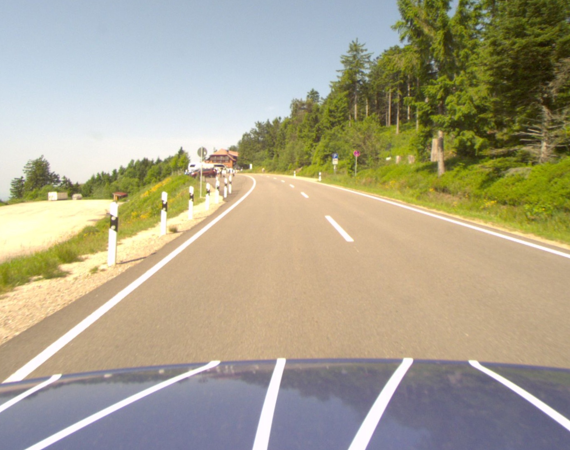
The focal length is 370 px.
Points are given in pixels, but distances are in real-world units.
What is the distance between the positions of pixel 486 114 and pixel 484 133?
1.01 metres

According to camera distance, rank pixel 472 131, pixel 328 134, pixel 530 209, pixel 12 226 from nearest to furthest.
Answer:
pixel 530 209 < pixel 472 131 < pixel 12 226 < pixel 328 134

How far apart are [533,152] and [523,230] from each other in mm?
5384

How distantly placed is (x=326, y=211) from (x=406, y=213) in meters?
2.86

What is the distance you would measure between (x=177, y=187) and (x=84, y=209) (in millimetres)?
38934

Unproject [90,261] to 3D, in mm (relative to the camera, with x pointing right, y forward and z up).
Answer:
(-3864, 7603, -688)

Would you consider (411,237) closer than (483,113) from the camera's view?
Yes

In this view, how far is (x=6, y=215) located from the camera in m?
62.4

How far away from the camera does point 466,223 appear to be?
1116 cm

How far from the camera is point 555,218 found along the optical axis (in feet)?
32.9

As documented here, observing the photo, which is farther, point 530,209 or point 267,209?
point 267,209

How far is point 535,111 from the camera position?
13013 millimetres

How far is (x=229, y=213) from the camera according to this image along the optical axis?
1403 cm

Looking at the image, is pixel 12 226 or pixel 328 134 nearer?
pixel 12 226

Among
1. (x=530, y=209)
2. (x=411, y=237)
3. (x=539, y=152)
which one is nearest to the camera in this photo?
(x=411, y=237)

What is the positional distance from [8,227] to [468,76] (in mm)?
52348

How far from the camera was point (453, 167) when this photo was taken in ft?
66.2

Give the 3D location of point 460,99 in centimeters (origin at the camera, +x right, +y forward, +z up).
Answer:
(790, 1623, 562)

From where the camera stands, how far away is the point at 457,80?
16.4 meters

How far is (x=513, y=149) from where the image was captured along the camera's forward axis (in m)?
16.5

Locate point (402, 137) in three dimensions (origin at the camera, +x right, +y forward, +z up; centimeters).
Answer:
(2313, 7196, 1726)

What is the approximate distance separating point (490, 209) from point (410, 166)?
14297 millimetres

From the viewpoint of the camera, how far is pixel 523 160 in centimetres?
1353
